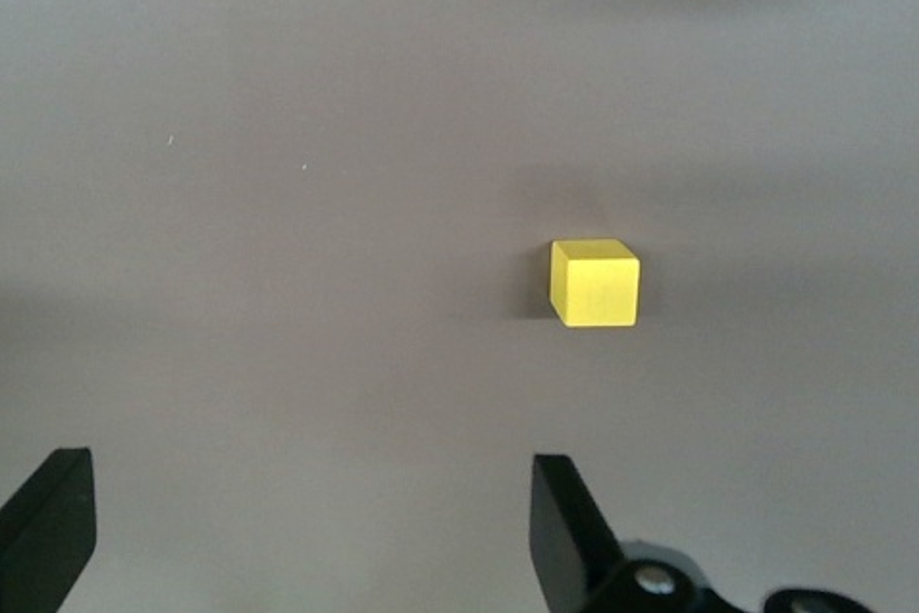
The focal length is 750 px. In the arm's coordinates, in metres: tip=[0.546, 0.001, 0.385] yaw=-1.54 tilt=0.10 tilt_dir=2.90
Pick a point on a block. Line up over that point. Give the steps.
Block: at (592, 276)
Going straight down, the gripper lands at: (362, 171)
Gap right in the image ≈ 0.158 m
Gap up in the image ≈ -0.067 m
Image right, in the arm's axes = (cos(yaw), sin(yaw)) = (cos(-1.54), sin(-1.54)) = (0.031, -1.000)
Image up, in the arm's axes = (-sin(yaw), cos(yaw)) = (1.000, 0.031)
Move = gap right × image right + gap up × image up = 0.158 × (0.031, -1.000) + (-0.067) × (1.000, 0.031) = (-0.062, -0.160) m
Goal = tip + move = (0.546, 0.001) + (-0.062, -0.160) = (0.484, -0.159) m
Distance to move = √((-0.062)² + (-0.160)²) = 0.172 m
Already lined up (within 0.02 m)? 0.172 ≥ 0.02, so no
